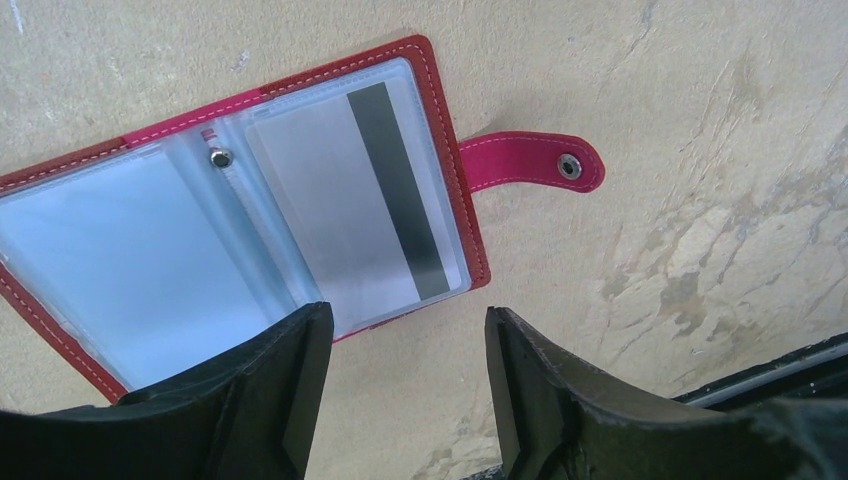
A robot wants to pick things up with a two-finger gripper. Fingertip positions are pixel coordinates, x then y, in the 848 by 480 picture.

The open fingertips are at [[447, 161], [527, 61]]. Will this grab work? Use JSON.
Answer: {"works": false, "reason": "misses"}

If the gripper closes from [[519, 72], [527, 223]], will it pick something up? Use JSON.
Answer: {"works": true}

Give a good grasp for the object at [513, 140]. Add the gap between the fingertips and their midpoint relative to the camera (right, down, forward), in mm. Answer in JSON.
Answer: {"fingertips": [[513, 100], [527, 205]], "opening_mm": 42, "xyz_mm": [35, -33, 165]}

